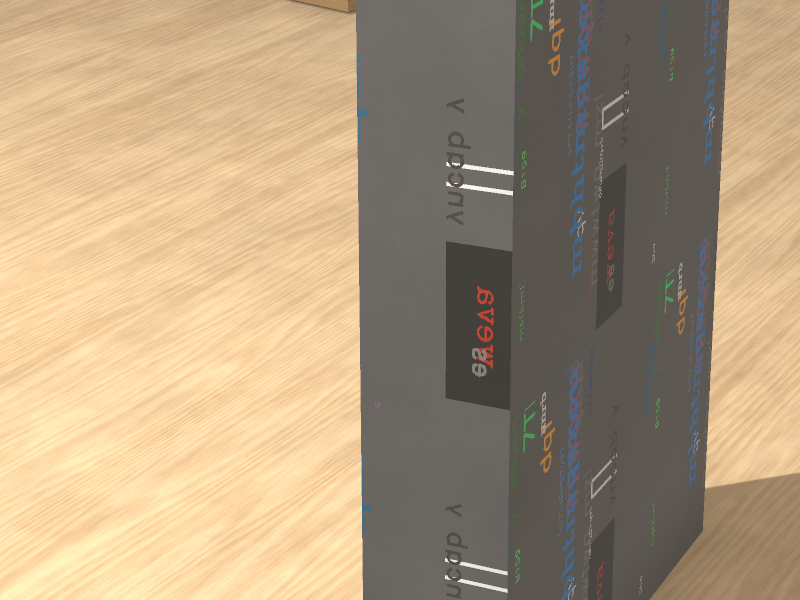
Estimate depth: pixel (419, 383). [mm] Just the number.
708
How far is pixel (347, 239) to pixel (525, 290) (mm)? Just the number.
578
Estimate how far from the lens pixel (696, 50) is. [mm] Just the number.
813
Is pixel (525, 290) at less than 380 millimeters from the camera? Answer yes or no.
No
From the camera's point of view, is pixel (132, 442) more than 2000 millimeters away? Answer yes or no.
No
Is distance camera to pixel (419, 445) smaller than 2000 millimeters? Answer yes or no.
Yes
